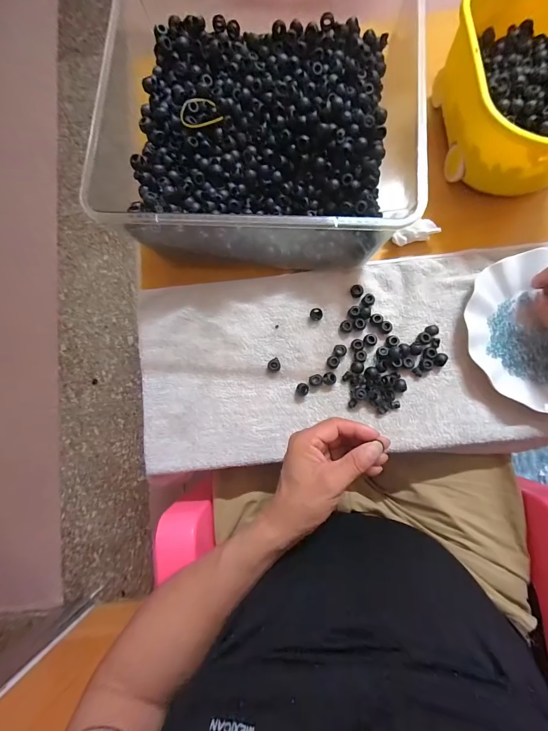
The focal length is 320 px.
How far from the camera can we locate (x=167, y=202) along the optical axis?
14.22 inches

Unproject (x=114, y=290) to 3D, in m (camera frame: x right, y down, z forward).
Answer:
(-0.488, -0.229, 0.991)

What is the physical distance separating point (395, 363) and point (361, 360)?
38 millimetres

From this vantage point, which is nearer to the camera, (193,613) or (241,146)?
(193,613)

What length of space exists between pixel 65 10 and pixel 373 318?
5.763 feet

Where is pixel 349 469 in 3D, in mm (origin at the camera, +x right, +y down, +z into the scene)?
(69, 95, 297)

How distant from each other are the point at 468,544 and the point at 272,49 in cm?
62.6

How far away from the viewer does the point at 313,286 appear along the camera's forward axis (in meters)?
0.41

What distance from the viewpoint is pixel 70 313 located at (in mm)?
983

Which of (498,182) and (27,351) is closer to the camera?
(498,182)

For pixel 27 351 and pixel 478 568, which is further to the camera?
pixel 27 351

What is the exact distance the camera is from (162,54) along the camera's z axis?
0.38 meters

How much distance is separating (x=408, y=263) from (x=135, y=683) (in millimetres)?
527

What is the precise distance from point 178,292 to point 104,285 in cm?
72.1

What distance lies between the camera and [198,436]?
0.39 m

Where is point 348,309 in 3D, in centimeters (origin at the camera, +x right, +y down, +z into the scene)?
(9.1, -6.8, 39.7)

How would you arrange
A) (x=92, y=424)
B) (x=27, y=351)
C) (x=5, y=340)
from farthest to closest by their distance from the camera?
1. (x=92, y=424)
2. (x=27, y=351)
3. (x=5, y=340)

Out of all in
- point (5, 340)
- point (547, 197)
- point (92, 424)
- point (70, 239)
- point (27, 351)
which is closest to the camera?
point (547, 197)

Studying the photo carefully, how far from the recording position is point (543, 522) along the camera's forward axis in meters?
0.37

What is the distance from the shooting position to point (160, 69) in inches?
15.10

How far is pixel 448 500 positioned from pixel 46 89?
1.90 meters

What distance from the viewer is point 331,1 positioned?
44.93 inches

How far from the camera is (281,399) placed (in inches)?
15.36
